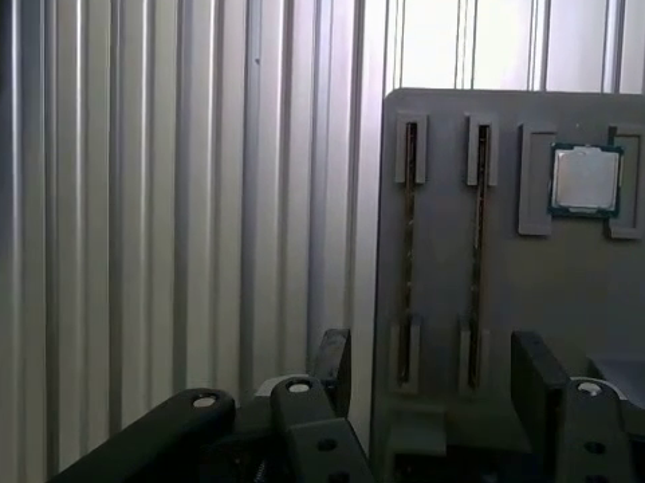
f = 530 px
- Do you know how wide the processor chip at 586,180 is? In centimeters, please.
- Looks like 3 cm.
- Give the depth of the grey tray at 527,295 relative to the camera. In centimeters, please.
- Approximately 29 cm.
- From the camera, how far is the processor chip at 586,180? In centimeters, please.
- Maybe 27 cm.
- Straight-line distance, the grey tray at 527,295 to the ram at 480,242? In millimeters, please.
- 40 mm
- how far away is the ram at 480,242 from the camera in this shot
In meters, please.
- Depth: 0.28 m.
